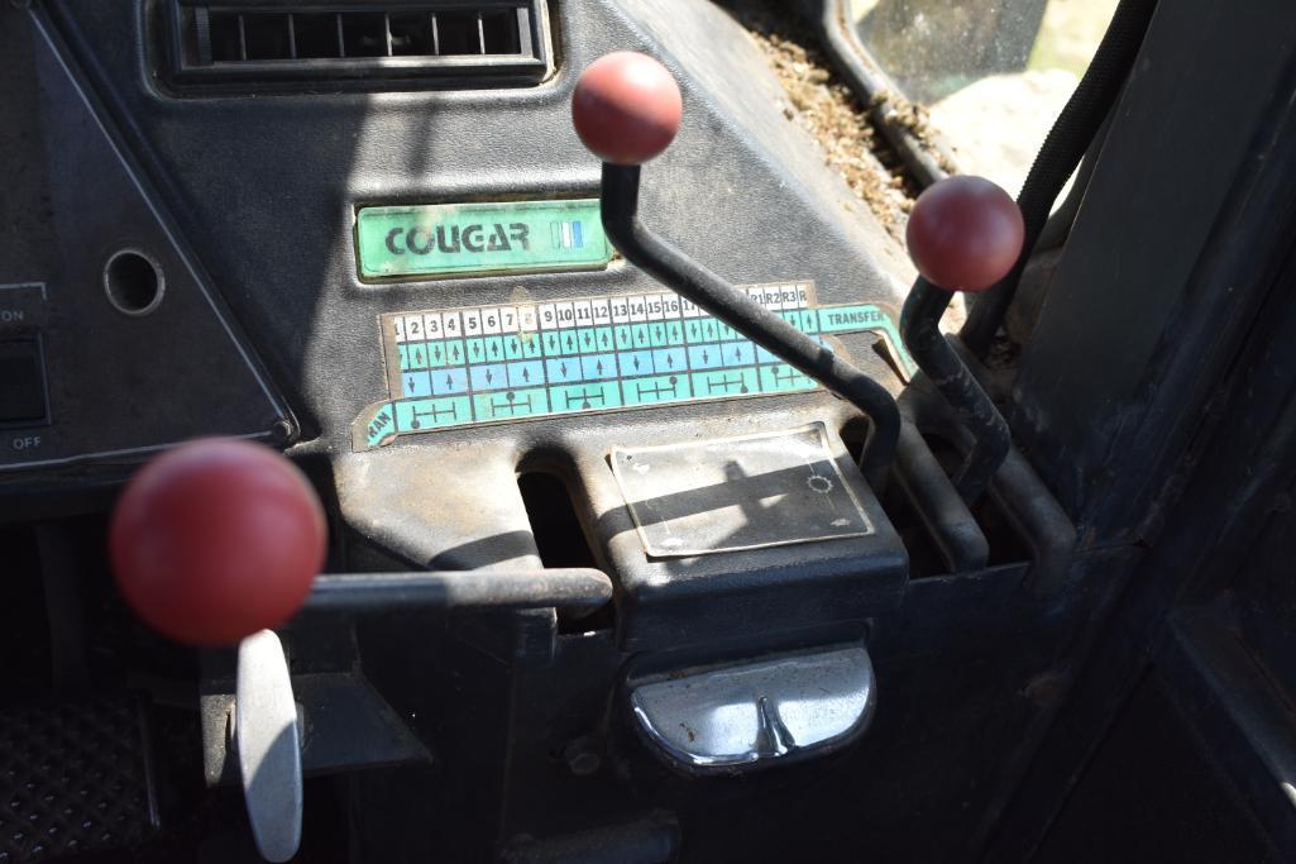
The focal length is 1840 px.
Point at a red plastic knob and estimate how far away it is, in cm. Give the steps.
Location: (218, 540)
Edge pixels: (116, 576), (319, 504)
Apparent size = √((319 - 116)² + (576 - 504)²) = 215 px
Physical size ≈ 5.4 cm
Depth = focal length · physical size / apparent size = 1840 · 5.4 / 215 = 46.2 cm
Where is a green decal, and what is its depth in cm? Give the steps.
Location: (591, 359)
Edge pixels: (390, 378), (894, 328)
Apparent size = √((894 - 390)² + (378 - 328)²) = 506 px
Physical size ≈ 19.9 cm
Depth = focal length · physical size / apparent size = 1840 · 19.9 / 506 = 72.4 cm
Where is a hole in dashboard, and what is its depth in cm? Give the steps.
Location: (562, 540)
Edge pixels: (534, 469), (594, 629)
Apparent size = √((594 - 534)² + (629 - 469)²) = 171 px
Physical size ≈ 6.9 cm
Depth = focal length · physical size / apparent size = 1840 · 6.9 / 171 = 74.2 cm
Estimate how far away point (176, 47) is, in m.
0.688
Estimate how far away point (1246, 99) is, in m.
0.635
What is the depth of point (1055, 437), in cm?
73.0
